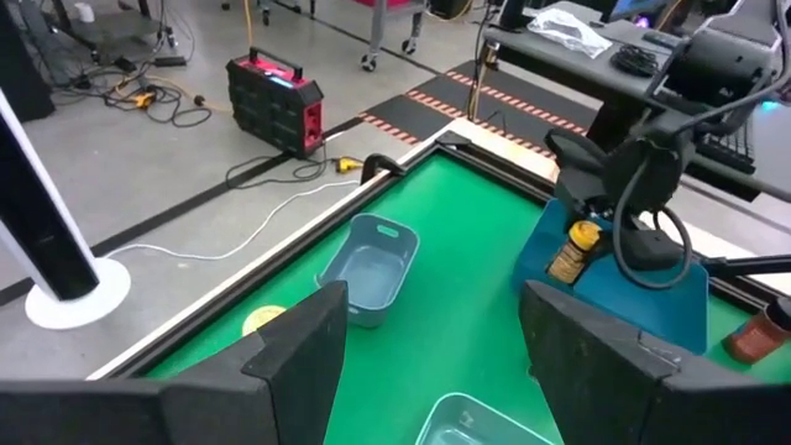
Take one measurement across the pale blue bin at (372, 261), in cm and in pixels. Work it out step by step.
True size ≈ 10.0 cm
Edge pixels: (338, 252), (400, 285)
Size in the image = √((400 - 338)² + (285 - 252)²) = 70 px
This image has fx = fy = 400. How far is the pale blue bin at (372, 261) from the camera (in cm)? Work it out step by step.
Distance from the camera = focal length × true size / size in the image = 400 × 10.0 / 70 = 57.1 cm
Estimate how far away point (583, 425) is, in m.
0.076
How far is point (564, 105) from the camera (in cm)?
302.8
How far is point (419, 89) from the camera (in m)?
2.979
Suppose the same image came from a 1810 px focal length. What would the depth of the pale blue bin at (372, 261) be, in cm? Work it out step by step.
Distance from the camera = focal length × true size / size in the image = 1810 × 10.0 / 70 = 258.6 cm
